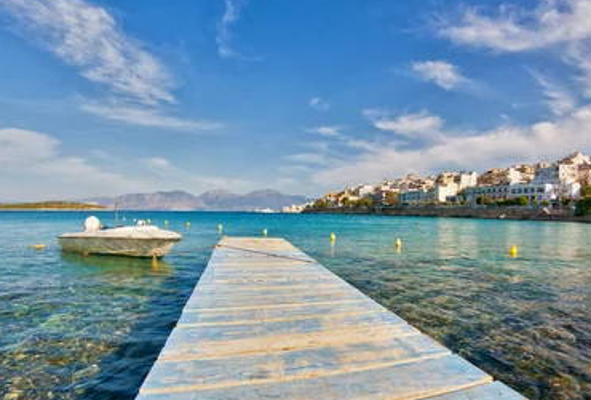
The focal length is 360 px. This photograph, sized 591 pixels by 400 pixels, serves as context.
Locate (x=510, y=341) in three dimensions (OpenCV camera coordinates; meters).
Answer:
(4.29, 2.84, 6.68)

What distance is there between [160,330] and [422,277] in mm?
9674

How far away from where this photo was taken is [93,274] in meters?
15.3

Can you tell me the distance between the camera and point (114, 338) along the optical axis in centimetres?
768

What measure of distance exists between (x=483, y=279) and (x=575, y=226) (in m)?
59.6

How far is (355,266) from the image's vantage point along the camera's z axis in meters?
17.0

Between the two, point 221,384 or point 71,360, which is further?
point 71,360

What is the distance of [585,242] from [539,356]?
31461 millimetres

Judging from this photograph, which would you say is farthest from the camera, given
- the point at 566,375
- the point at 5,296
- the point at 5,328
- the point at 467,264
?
the point at 467,264

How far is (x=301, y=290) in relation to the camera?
26.6 ft

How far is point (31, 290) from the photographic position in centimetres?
1239

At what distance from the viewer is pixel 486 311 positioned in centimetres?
880

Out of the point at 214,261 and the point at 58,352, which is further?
the point at 214,261

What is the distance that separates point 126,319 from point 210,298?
295cm

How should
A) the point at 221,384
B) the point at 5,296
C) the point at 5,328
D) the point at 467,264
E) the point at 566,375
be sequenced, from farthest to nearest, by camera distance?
the point at 467,264 > the point at 5,296 > the point at 5,328 > the point at 566,375 > the point at 221,384

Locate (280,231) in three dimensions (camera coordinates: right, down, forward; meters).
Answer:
(-1.69, 4.57, 50.70)

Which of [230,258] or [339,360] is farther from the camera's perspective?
[230,258]

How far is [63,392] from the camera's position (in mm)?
5477

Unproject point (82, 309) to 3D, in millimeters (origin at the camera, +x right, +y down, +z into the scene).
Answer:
(-5318, 2844, 9900)

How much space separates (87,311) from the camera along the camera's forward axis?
9742 millimetres

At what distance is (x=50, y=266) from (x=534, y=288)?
19.6 meters

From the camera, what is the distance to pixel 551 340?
262 inches

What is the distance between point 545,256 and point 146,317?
2116 centimetres
